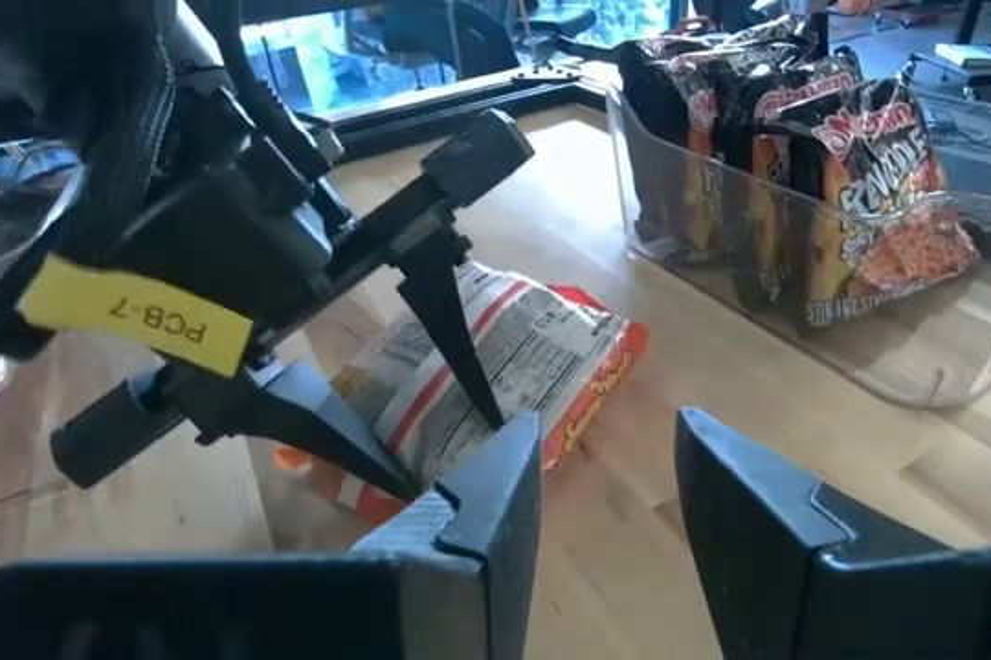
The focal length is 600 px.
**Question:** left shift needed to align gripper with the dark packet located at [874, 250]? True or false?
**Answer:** False.

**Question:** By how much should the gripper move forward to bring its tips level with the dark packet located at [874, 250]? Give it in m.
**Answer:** 0.19 m.

